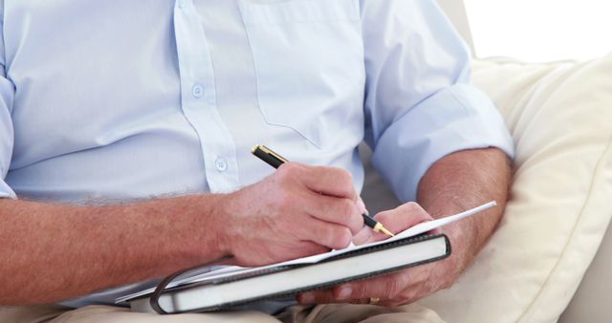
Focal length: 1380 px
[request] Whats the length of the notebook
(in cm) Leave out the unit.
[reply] 26.6
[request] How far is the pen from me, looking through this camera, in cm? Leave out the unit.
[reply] 102.0
